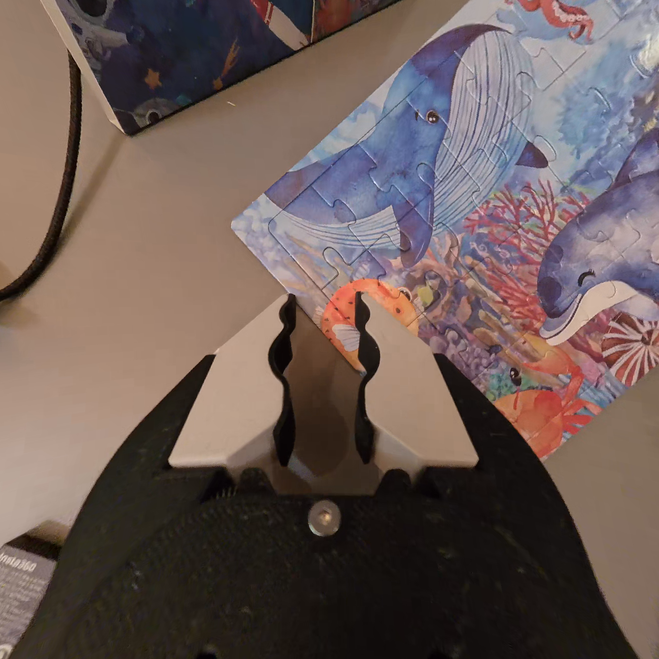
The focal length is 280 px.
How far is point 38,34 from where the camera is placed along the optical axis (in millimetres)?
146

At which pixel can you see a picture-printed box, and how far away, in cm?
[185,53], 14.2 cm

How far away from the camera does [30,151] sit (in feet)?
0.435

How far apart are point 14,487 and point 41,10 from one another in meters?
0.239

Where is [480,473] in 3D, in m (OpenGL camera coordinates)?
(0.034, -0.032, -0.061)

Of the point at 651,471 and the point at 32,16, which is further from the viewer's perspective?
the point at 651,471

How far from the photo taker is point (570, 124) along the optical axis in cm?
18.8

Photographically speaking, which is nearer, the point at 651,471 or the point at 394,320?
the point at 394,320

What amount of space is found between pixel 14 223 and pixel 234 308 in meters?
0.101

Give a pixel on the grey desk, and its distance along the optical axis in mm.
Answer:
(149,249), 138 mm

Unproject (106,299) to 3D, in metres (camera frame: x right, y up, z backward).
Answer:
(-0.103, 0.014, -0.128)

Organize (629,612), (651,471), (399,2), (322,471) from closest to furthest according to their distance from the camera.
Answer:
(322,471) → (629,612) → (651,471) → (399,2)

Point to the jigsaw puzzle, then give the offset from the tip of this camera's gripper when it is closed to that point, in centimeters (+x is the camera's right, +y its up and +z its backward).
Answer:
[474, 199], offset (9.7, 7.2, -3.2)

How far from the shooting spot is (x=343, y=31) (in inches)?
8.46

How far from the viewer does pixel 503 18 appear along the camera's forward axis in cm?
18.7

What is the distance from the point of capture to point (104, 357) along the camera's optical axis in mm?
122

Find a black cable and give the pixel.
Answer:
(69, 171)

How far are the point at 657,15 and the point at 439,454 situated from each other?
1.075ft

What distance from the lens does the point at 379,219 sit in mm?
178

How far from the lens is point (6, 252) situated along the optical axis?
0.397 feet

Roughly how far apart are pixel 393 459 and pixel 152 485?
0.054 m
